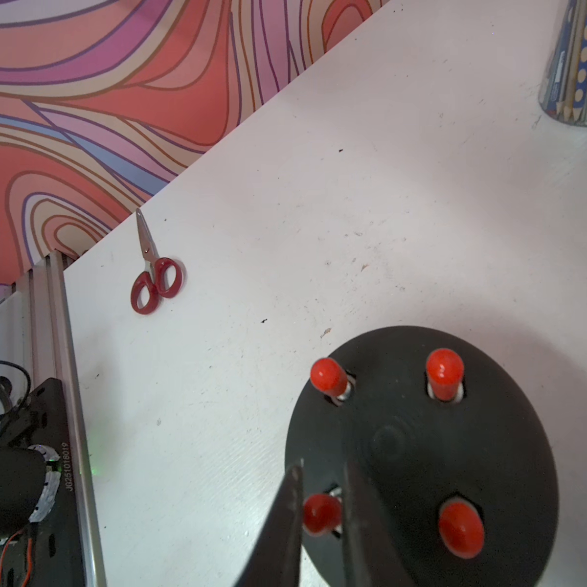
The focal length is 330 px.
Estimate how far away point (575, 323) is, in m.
0.220
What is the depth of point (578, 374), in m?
0.207
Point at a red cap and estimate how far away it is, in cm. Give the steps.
Position in the image: (459, 520)
Opposite edges: (441, 537), (481, 520)
Span in pixels = sqrt((481 - 441)^2 + (537 - 520)^2) = 43 px
True span: about 1.1 cm
Distance from the camera = focal length * true span / span in pixels = 330 * 1.1 / 43 = 8.4 cm
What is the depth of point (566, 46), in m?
0.257
